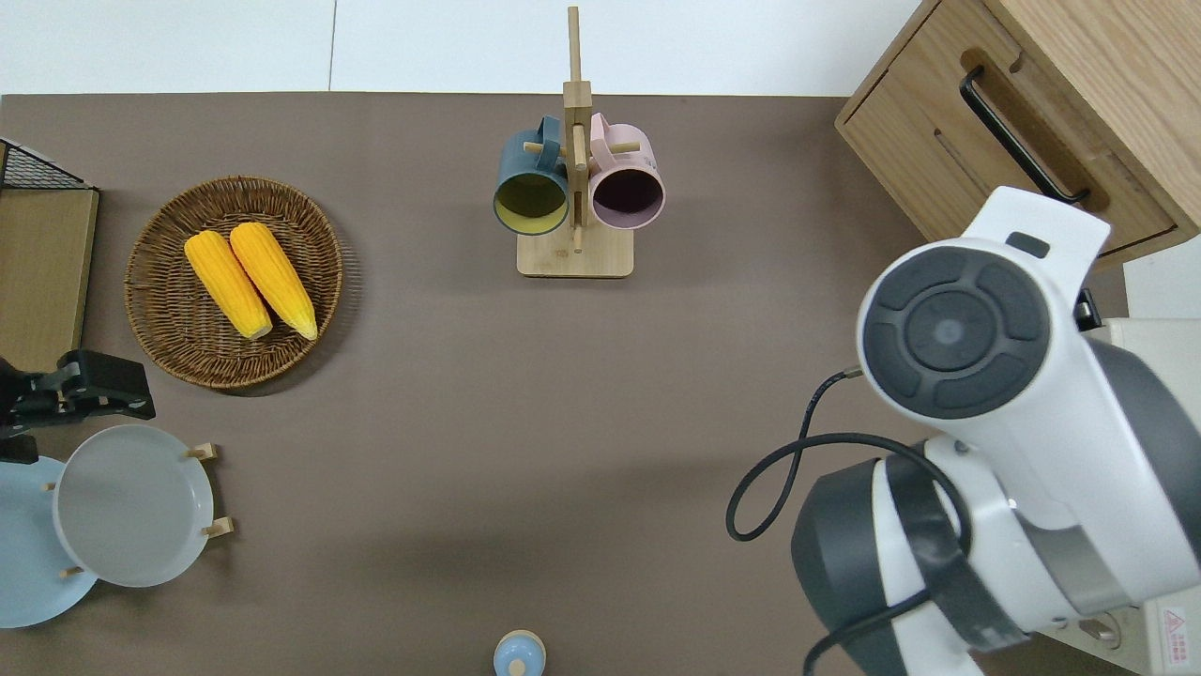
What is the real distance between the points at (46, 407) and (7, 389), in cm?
3.8
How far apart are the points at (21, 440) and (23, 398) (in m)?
0.12
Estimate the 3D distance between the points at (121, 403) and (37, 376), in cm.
5.7
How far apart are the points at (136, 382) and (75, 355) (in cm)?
5.1
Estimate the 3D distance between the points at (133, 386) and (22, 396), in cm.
6.5
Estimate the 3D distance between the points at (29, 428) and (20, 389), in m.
0.04
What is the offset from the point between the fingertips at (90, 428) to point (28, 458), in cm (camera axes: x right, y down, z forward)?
-3.6, 2.1, -1.5
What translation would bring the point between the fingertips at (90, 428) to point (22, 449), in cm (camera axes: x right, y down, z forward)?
-3.9, 1.4, -1.6
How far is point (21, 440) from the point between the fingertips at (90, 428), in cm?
4.5
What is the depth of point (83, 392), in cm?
43.8
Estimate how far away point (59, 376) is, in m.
0.43
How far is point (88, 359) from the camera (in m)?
0.44
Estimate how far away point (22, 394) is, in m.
0.41
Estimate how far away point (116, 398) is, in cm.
47.4
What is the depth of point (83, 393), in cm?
43.7
